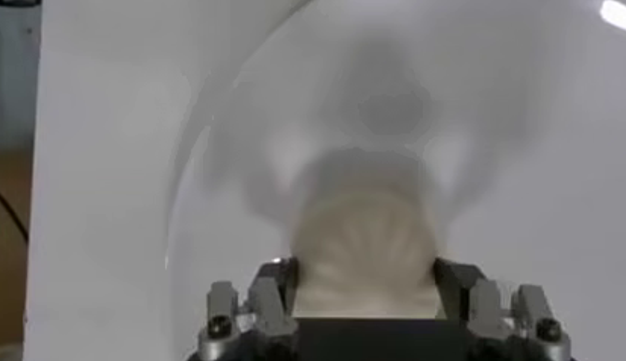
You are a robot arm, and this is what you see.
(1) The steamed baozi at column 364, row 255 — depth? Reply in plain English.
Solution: Maybe 9.0 inches.
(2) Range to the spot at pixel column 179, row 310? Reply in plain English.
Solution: Approximately 9.1 inches.
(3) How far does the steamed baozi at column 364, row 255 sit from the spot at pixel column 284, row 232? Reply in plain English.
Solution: Straight line: 1.7 inches.
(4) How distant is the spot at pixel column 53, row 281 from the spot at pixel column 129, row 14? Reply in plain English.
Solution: About 5.5 inches apart.
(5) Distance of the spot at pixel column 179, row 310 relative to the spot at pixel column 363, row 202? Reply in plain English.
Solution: Around 3.8 inches.
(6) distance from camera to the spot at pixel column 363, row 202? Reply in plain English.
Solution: That's 9.0 inches.
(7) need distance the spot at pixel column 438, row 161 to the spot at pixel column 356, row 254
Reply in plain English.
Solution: Roughly 2.5 inches.
